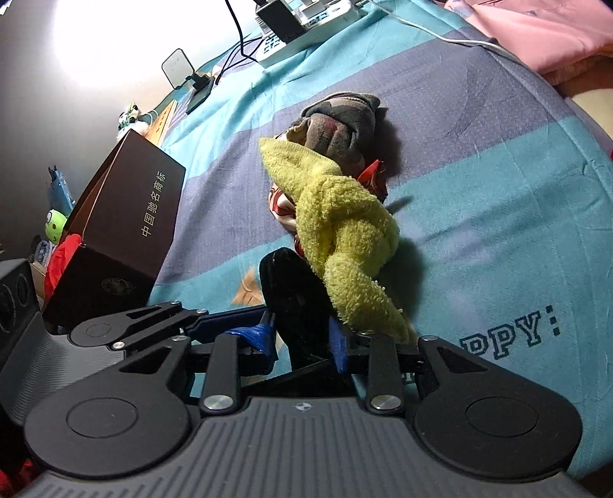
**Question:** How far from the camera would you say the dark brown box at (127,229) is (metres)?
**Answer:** 0.272m

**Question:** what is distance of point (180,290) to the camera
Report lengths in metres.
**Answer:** 0.275m

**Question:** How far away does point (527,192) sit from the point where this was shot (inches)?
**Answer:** 5.0in

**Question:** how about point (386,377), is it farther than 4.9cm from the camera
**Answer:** Yep

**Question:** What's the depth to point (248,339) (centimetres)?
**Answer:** 10.1cm

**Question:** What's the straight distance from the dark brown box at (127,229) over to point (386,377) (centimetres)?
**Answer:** 30.5cm

